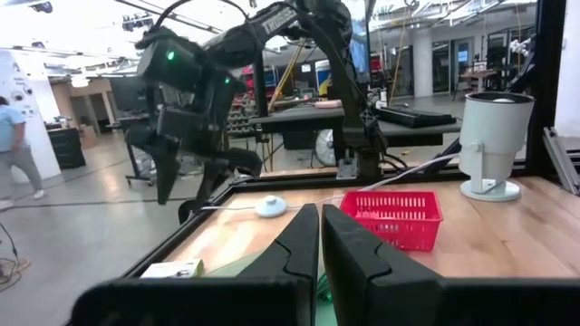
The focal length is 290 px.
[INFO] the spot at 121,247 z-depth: 2.12 meters
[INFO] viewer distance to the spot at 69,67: 3.91 meters
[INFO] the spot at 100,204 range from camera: 2.95 meters
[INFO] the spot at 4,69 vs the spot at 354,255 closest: The spot at 354,255
